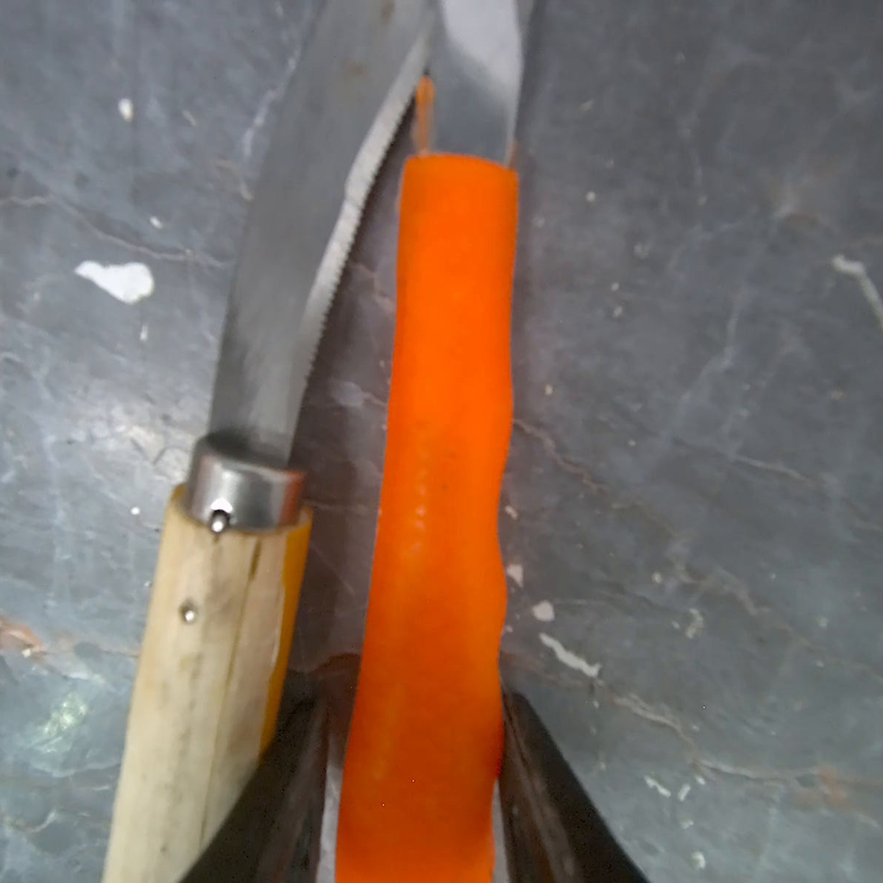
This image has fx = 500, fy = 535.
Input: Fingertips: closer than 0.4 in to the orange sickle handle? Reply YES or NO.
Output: NO
